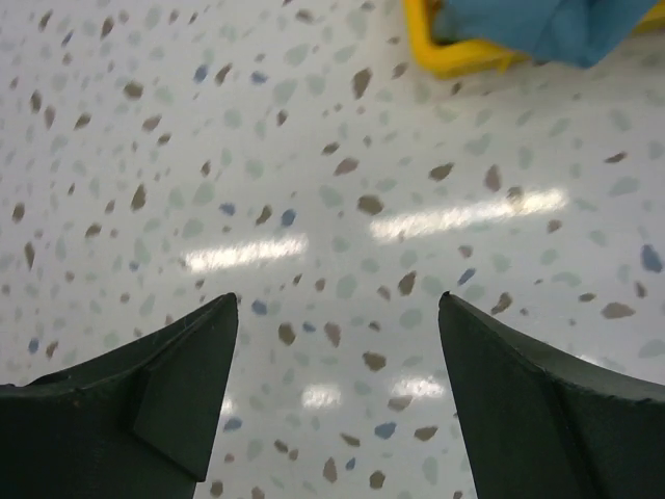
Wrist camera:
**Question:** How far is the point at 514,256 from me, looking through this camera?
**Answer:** Close to 31.3 centimeters.

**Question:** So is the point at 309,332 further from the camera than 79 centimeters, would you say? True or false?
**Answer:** false

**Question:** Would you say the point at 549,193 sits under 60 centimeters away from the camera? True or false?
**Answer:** true

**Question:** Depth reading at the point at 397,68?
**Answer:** Somewhere near 33.2 centimeters.

